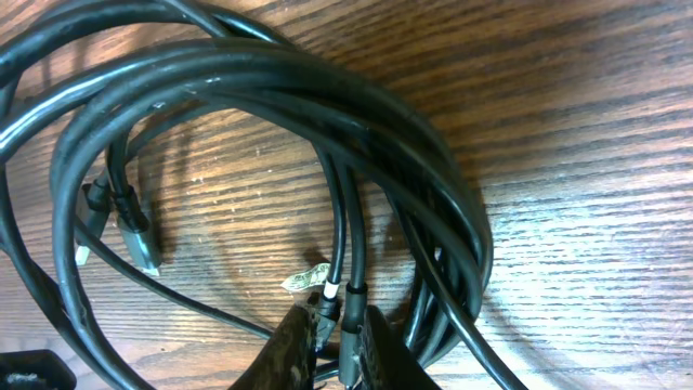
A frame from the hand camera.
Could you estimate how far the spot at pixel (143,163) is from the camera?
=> About 118 millimetres from the camera.
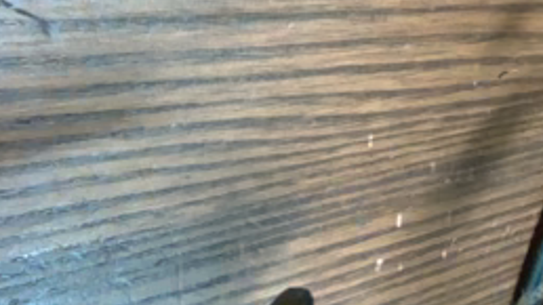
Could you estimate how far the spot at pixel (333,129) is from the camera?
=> About 139 millimetres from the camera.
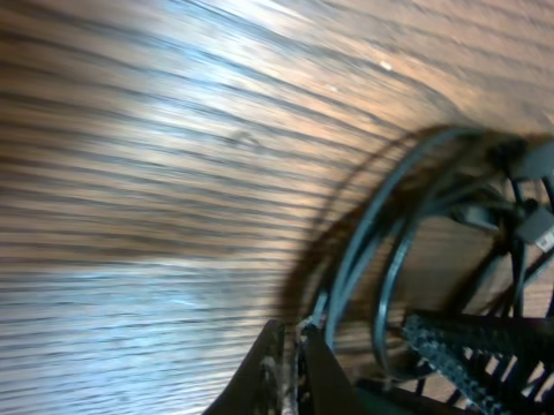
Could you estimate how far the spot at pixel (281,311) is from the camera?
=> About 127 millimetres from the camera.
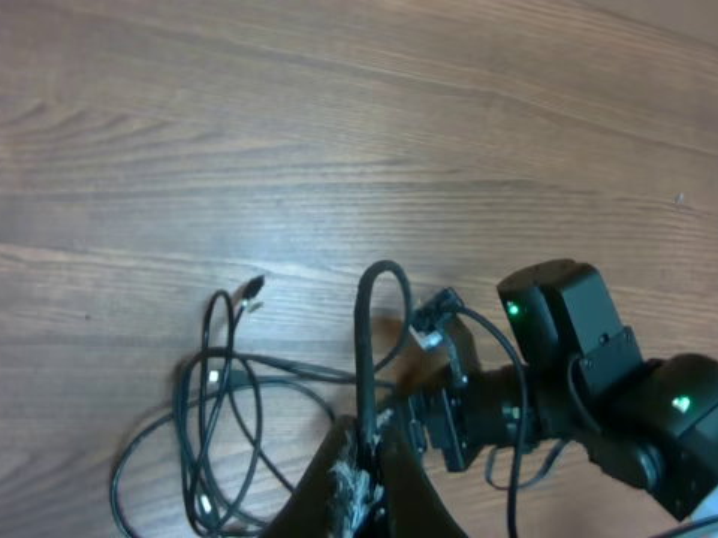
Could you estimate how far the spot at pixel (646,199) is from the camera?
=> About 627 millimetres from the camera.
